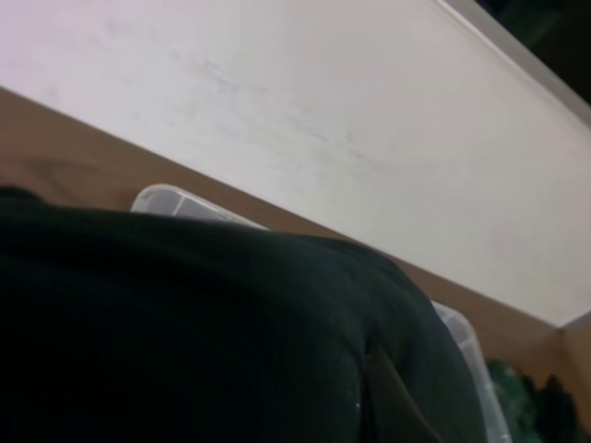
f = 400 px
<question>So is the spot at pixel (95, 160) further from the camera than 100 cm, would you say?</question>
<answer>no</answer>
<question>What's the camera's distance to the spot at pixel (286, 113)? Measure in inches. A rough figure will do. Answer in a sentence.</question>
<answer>Along the camera's viewing axis, the spot at pixel (286, 113) is 20 in out.</answer>
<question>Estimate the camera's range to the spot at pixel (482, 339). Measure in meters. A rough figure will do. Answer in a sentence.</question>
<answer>Relative to the camera, the spot at pixel (482, 339) sits at a depth of 0.70 m.</answer>
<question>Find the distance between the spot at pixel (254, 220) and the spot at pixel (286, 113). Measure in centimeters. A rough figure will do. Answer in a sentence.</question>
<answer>Measured point to point, the spot at pixel (254, 220) and the spot at pixel (286, 113) are 16 cm apart.</answer>
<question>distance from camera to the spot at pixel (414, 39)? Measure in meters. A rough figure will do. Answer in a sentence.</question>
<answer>The camera is separated from the spot at pixel (414, 39) by 0.45 m.</answer>
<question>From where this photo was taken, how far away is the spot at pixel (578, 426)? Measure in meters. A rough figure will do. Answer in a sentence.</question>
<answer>The distance from the camera to the spot at pixel (578, 426) is 0.55 m.</answer>
